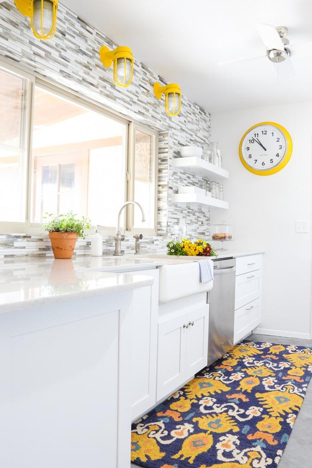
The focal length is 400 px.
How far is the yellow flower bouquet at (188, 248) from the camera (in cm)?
302.7
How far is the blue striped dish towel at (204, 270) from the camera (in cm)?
270.1
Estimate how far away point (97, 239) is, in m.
2.60
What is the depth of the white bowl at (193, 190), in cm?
376.0
